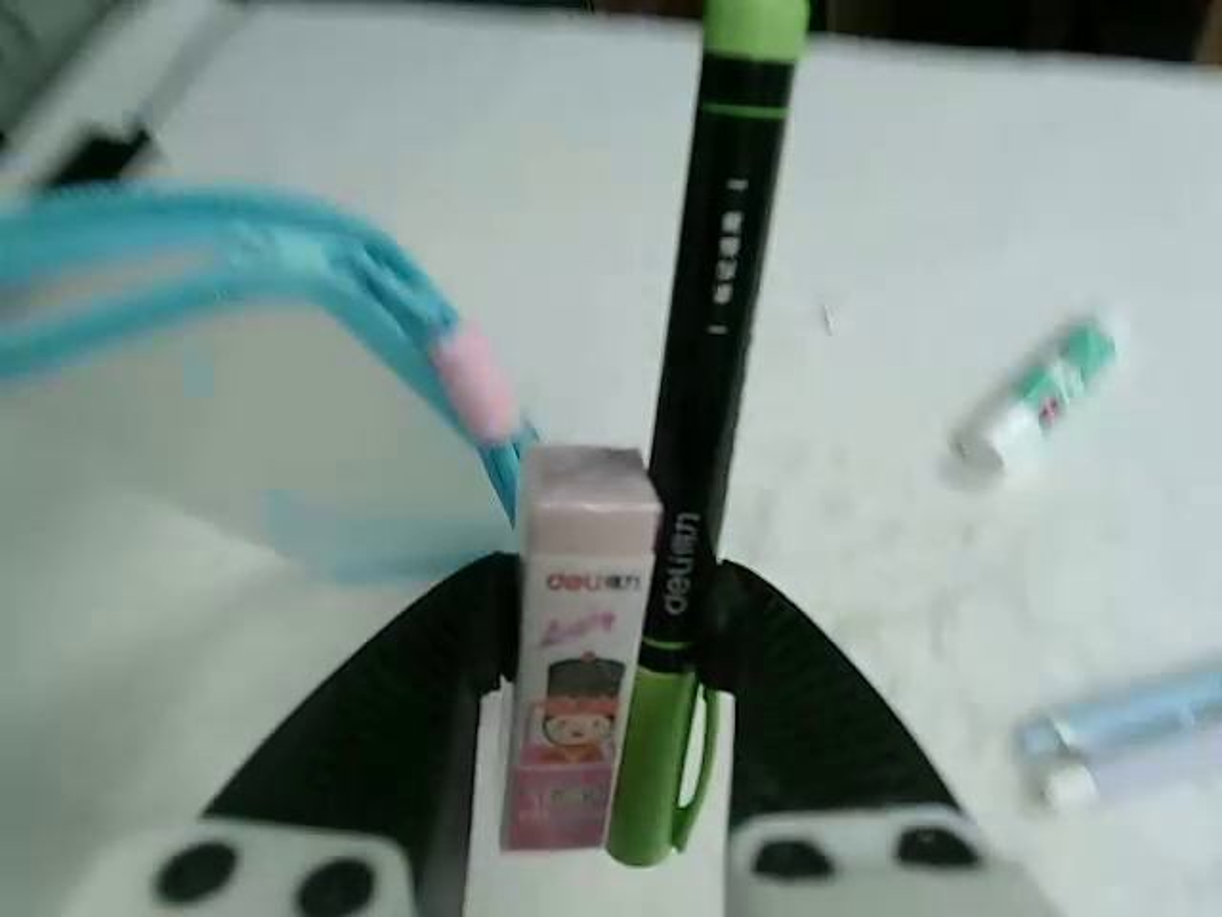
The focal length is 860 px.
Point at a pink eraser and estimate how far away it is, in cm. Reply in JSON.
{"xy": [583, 650], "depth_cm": 12.8}
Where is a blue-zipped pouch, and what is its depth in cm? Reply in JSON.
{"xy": [230, 419], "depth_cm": 46.3}
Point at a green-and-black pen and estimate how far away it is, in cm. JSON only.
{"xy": [716, 285], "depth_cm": 11.3}
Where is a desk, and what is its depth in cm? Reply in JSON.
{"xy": [915, 191], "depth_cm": 45.5}
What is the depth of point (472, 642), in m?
0.115
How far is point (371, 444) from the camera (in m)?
0.433
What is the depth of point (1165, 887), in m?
0.263
